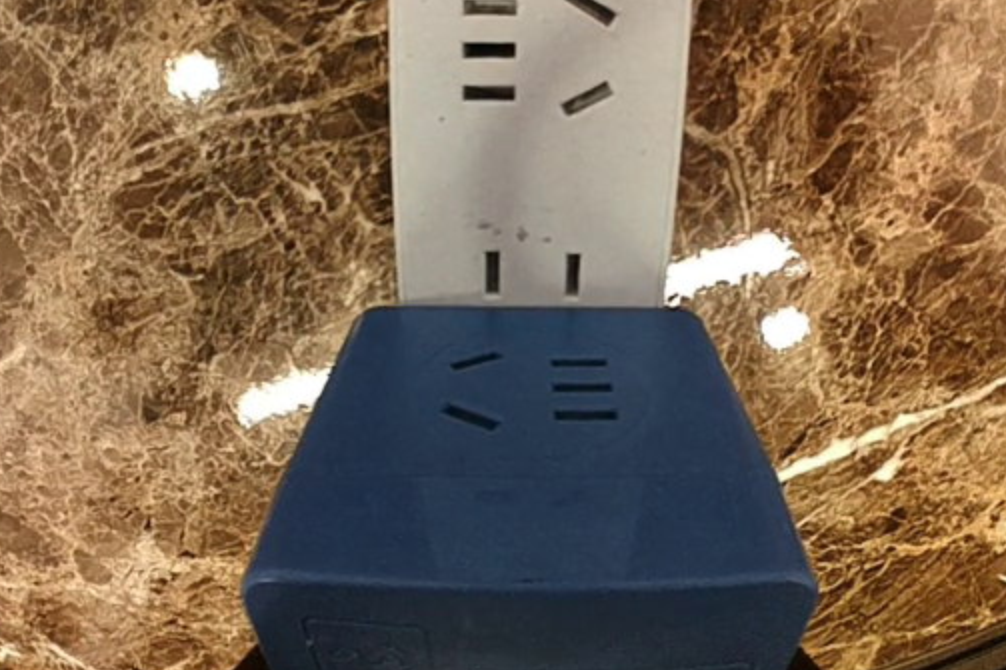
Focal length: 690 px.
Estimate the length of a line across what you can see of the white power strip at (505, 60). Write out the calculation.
Real size ≈ 4.3 cm
Endpoints: (393, 60), (687, 60)
Size in the image = 687 - 393 = 294 px
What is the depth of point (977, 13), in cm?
11.2
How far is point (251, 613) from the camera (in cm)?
6.2
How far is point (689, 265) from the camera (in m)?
0.137
